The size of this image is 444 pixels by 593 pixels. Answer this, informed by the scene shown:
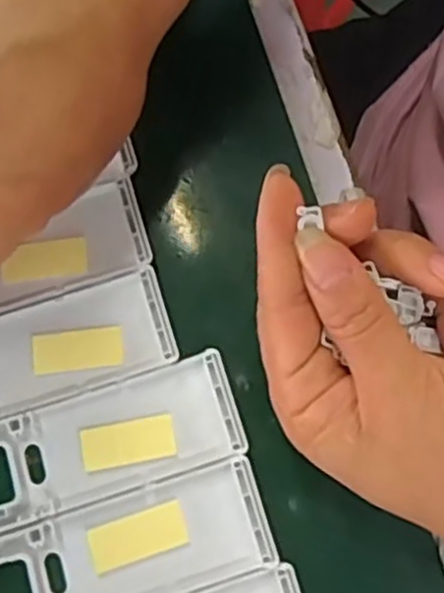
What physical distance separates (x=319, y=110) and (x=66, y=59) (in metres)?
0.12

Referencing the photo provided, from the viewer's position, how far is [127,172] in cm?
28.7

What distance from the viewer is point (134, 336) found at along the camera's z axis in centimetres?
28.5

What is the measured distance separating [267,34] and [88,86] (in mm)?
119

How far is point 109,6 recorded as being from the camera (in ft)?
0.71

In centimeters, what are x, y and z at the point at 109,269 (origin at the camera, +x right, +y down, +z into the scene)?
(-4.5, -1.1, 28.7)

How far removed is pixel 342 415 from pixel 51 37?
0.490ft

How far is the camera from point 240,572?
270 millimetres

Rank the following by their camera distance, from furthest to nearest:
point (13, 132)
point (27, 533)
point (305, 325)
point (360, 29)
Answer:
point (360, 29) > point (27, 533) > point (305, 325) > point (13, 132)

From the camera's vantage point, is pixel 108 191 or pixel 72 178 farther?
pixel 108 191

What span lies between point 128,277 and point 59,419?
5.9 cm

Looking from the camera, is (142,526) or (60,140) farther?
(142,526)

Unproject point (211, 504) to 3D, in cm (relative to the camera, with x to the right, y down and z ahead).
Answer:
(-0.4, 7.5, 27.4)

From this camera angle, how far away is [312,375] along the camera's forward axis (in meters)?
0.24

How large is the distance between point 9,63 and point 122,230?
0.09 meters

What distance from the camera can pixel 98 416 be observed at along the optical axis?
0.921 ft

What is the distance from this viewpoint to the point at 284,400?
24.1 cm

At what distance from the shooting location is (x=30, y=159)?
21.3 cm

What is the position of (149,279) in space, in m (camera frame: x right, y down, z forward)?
(-0.028, -0.007, 0.280)

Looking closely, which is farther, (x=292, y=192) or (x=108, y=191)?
(x=108, y=191)

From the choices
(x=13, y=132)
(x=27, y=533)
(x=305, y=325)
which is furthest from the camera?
(x=27, y=533)

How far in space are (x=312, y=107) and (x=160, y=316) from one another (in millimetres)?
110

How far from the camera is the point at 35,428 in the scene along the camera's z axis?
28.2cm
